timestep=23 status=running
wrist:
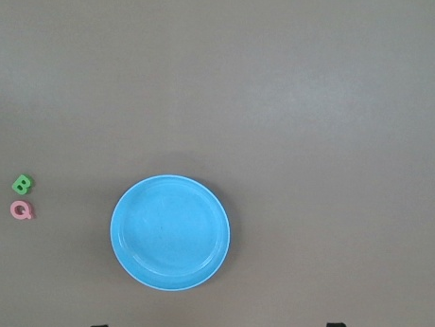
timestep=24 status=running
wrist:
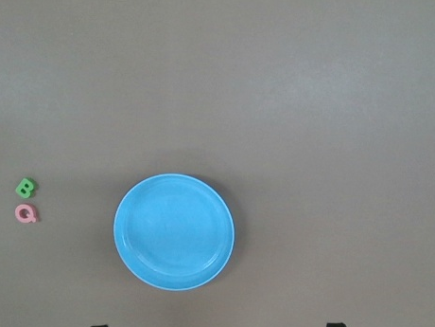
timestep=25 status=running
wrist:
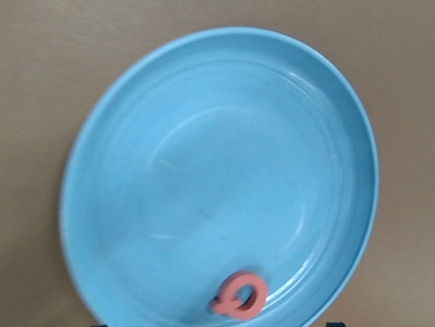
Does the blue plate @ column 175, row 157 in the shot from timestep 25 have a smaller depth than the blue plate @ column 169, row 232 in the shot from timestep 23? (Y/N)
Y.
